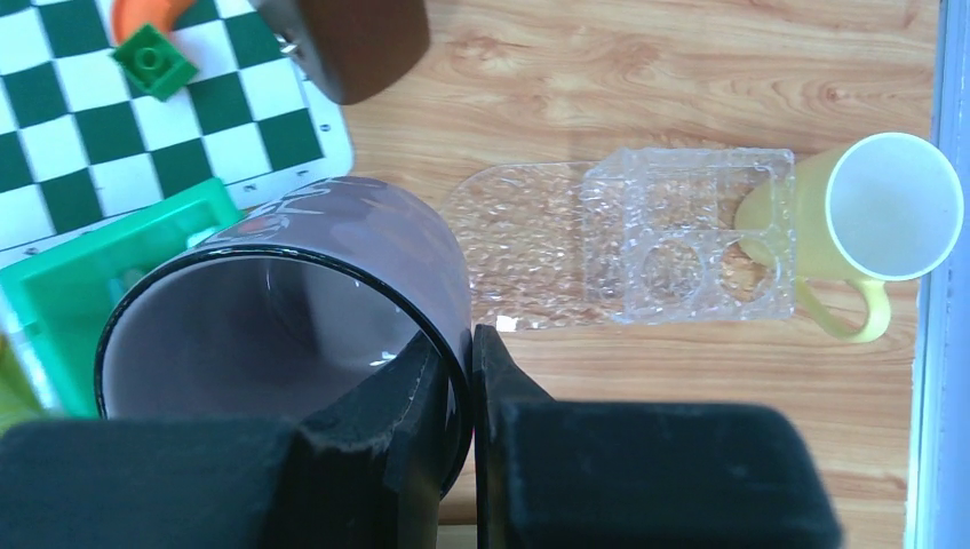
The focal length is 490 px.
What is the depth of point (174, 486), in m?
0.031
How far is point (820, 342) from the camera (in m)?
0.372
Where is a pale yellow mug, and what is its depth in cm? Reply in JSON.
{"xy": [877, 188], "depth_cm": 29.9}
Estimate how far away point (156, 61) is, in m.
0.302
